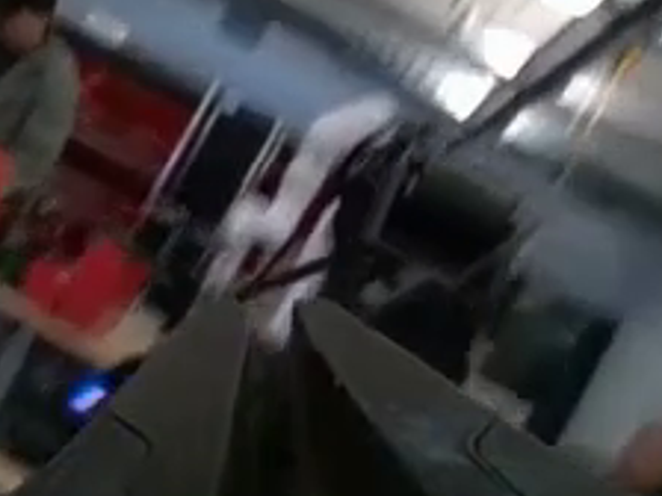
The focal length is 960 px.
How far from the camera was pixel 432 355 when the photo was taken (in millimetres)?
483

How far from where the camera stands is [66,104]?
2524mm

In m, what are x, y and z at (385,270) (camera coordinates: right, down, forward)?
(0.028, 0.012, 0.538)

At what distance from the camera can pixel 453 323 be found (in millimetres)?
498

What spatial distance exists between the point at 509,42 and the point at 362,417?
195.39 inches

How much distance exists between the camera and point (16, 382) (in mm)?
2560

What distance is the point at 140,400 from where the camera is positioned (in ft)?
0.249

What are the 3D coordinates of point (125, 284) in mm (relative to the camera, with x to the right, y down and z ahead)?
(-525, 94, 2400)

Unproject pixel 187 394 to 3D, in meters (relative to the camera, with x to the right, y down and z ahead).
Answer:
(-0.012, 0.012, 0.078)

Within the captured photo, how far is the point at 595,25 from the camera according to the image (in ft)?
11.055

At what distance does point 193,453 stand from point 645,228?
16.873 feet

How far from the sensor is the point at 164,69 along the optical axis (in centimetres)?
478.5

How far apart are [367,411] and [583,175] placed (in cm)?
505.6

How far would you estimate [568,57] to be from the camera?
3.729 m

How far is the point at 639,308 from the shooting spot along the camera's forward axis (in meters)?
4.901

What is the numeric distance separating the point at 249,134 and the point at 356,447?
4659 mm

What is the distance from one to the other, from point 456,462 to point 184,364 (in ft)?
0.086
